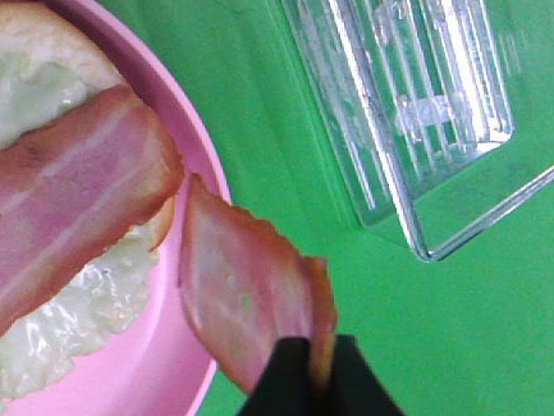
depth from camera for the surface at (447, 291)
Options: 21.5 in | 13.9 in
13.9 in
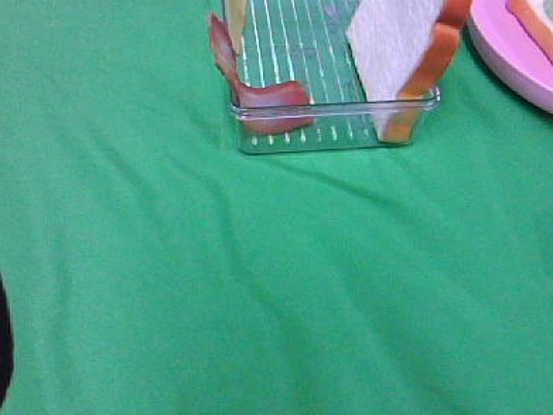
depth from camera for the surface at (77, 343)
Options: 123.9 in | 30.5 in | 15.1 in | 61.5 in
15.1 in
